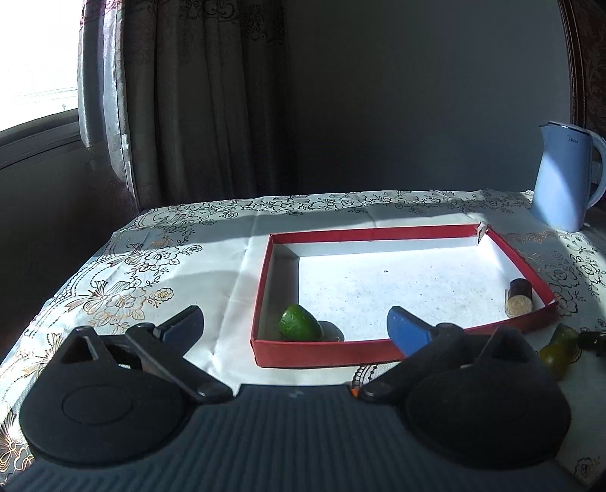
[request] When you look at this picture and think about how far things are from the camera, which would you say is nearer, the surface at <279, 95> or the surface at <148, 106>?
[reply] The surface at <148, 106>
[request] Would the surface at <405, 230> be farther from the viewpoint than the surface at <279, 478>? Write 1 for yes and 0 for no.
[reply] 1
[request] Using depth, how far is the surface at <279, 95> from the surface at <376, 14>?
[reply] 0.604m
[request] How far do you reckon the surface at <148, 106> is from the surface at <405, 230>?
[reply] 0.616m
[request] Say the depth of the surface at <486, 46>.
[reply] 0.825m
